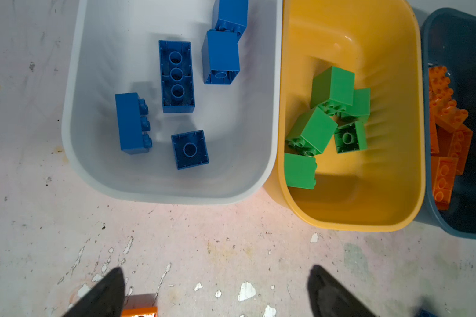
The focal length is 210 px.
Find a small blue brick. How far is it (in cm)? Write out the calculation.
Location: (132, 108)
Edge pixels: (118, 125), (148, 121)
Span in the image = √((148 - 118)² + (125 - 121)²) = 30 px
Real span ≈ 2.6 cm
Distance from the camera = focal length · real span / span in the image = 210 · 2.6 / 30 = 18.2 cm
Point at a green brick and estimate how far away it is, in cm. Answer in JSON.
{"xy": [299, 165], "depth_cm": 21.1}
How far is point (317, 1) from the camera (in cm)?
23.4
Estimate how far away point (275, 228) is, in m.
0.236
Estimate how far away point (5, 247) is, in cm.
17.9
